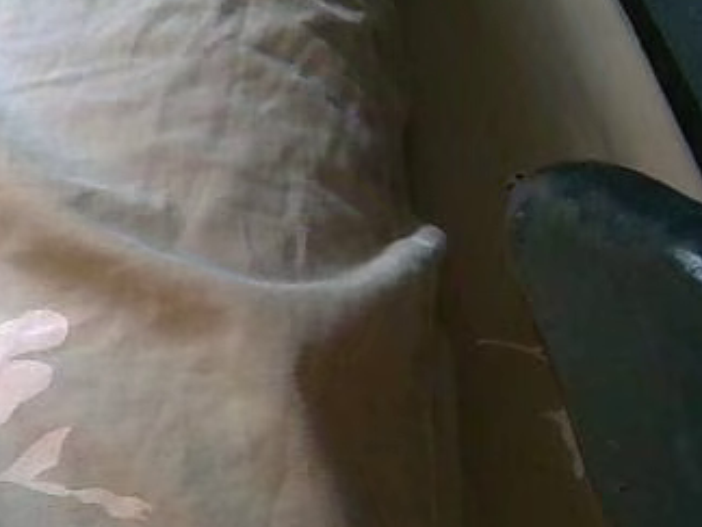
Measured from the camera, the point at (206,337) is 19.2 cm away.
The 3D distance between the point at (538,96) and the point at (206,337) comes to 28.3 cm.
The point at (161,243) is at a depth of 21.2 cm.
The point at (540,72) sits deeper in the scene than the point at (557,202), by 34.6 cm.
In this photo, of the point at (356,296) and the point at (243,400), the more distant one is the point at (356,296).
Seen from the camera, the point at (538,96) lies at a depth of 43.0 cm.
